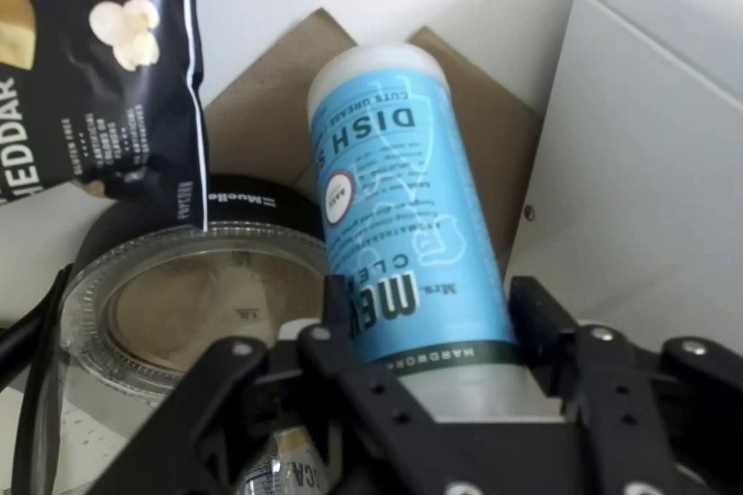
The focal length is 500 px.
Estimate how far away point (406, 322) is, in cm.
14.5
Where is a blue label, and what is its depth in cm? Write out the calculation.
Pixel: (413, 207)
Edges: (326, 243), (477, 201)
Apparent size = sqrt((477 - 326)^2 + (243 - 201)^2) = 157 px
Physical size ≈ 5.3 cm
Depth = focal length * physical size / apparent size = 500 * 5.3 / 157 = 16.9 cm
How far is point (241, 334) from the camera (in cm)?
20.3
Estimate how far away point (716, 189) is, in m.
0.158
